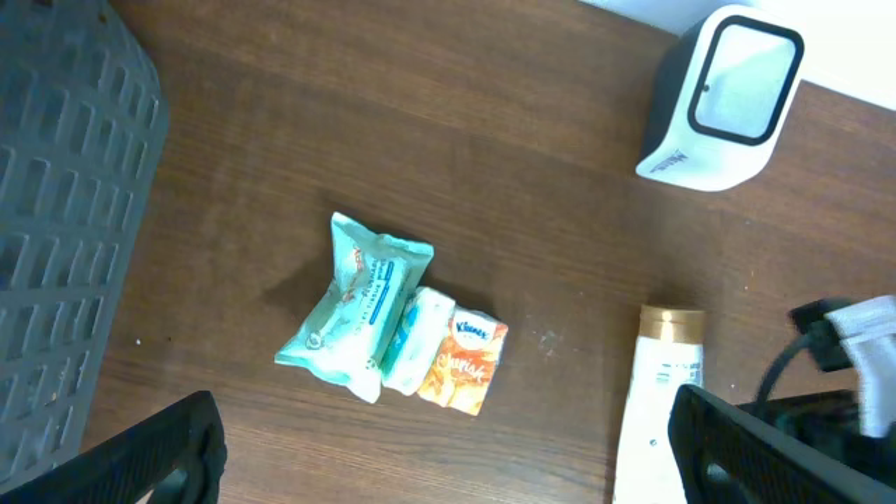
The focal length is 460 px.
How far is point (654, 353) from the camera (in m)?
0.353
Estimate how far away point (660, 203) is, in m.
0.410
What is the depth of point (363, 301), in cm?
32.5
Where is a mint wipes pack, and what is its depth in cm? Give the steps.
Pixel: (338, 347)
Edges: (325, 379), (385, 234)
Size in the image = √((385 - 325)² + (379 - 234)²) = 157 px
Real size ≈ 11.7 cm
Distance from the camera = focal length · real size / size in the image = 460 · 11.7 / 157 = 34.3 cm
